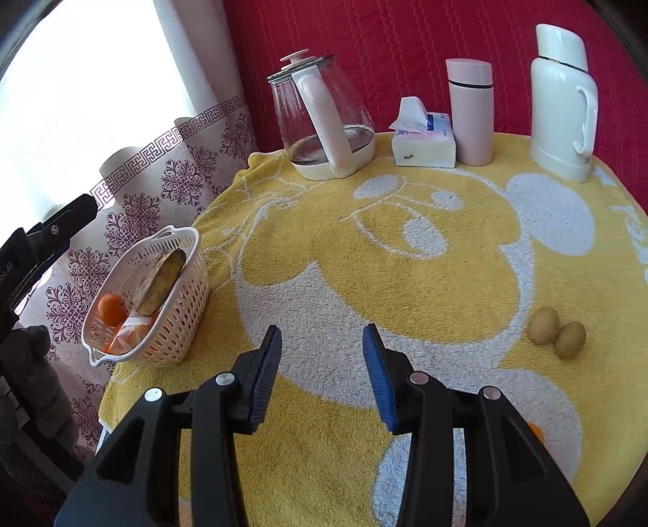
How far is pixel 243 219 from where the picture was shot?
35.3 centimetres

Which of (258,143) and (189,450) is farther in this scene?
(258,143)

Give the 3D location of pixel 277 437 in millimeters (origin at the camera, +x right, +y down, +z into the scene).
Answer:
(-32, 121, 145)

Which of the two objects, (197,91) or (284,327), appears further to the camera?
(197,91)

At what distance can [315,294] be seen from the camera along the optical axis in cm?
22.6

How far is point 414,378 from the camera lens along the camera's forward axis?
7.6 centimetres

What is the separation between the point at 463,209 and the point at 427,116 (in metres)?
0.210

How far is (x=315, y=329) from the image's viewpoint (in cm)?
20.0

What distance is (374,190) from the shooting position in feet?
1.002

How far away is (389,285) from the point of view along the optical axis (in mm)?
207

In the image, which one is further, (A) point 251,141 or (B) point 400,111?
(A) point 251,141

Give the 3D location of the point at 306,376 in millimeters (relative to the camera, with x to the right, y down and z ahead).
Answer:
(-11, 82, 173)

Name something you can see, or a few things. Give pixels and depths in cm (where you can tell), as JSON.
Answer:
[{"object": "white perforated basket", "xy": [182, 316], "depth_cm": 19.6}, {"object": "orange", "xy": [537, 432]}, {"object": "white thermos", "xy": [563, 101]}, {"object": "glass kettle", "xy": [324, 122]}, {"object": "yellow towel", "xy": [365, 251], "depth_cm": 24.1}, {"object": "tissue pack", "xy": [423, 142], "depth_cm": 29.1}]

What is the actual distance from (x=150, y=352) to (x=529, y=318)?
0.306 m

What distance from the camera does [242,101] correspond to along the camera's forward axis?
743mm

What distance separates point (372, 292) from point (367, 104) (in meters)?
0.677

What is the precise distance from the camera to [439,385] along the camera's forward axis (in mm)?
71

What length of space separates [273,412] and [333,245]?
17.0 centimetres
